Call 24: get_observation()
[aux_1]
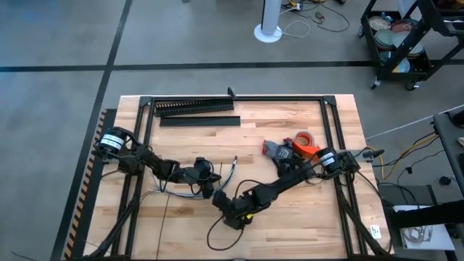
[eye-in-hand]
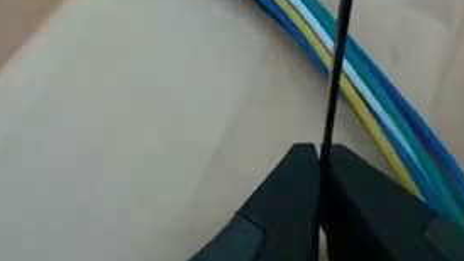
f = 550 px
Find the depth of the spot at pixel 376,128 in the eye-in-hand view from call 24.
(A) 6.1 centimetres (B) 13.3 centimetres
(B) 13.3 centimetres
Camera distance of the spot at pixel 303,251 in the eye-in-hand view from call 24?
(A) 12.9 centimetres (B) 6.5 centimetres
(B) 6.5 centimetres
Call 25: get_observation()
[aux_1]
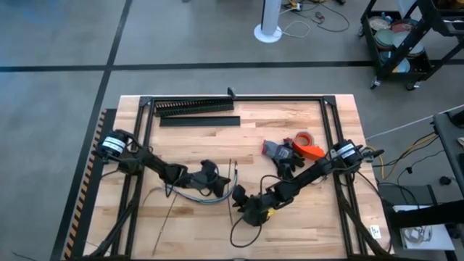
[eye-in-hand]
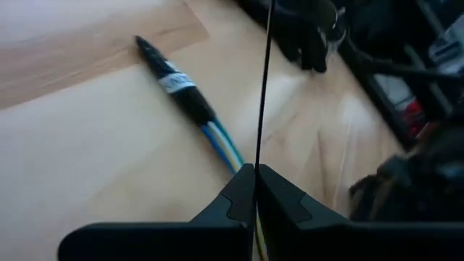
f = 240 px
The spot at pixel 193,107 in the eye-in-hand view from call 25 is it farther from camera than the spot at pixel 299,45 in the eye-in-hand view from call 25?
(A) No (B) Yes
(A) No
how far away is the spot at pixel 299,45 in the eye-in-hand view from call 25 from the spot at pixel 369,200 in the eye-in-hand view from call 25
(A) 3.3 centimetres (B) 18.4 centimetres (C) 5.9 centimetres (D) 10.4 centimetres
(B) 18.4 centimetres
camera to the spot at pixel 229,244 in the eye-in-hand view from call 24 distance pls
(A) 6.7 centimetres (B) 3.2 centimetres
(A) 6.7 centimetres
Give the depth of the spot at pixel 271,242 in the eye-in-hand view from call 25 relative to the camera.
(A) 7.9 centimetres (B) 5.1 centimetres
(A) 7.9 centimetres
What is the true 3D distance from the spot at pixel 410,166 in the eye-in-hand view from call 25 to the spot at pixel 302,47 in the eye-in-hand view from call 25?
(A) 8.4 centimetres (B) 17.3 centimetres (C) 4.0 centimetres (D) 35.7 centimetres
(B) 17.3 centimetres
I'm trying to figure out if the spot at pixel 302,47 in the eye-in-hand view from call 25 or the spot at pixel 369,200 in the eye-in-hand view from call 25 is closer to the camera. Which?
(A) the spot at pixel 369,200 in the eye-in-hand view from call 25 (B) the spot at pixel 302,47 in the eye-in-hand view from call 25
(A) the spot at pixel 369,200 in the eye-in-hand view from call 25
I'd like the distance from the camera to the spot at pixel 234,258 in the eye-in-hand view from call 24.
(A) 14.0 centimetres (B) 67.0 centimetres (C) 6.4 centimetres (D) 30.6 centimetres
(C) 6.4 centimetres
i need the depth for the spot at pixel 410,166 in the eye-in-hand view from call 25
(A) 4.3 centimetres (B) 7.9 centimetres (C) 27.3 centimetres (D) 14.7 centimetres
(D) 14.7 centimetres
